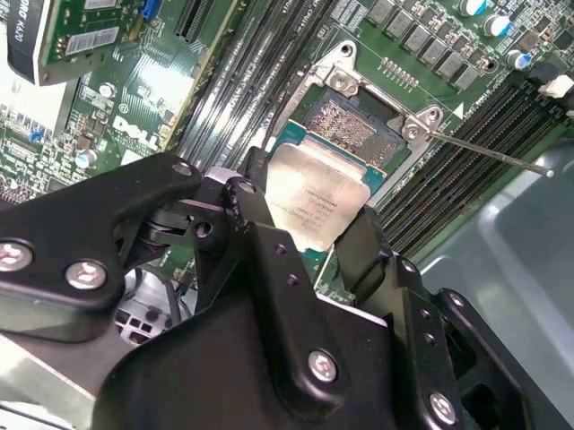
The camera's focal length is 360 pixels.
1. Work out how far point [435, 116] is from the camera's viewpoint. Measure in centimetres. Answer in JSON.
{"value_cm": 18.6}
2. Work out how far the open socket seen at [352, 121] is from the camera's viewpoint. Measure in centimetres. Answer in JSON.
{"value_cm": 18.4}
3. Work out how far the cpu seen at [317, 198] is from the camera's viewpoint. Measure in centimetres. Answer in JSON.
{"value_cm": 14.5}
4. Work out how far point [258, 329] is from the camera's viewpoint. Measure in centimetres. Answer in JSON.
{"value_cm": 7.0}
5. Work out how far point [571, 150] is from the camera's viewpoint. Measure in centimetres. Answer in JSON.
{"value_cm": 18.4}
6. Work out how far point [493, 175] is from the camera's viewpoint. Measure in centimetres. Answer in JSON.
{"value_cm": 19.7}
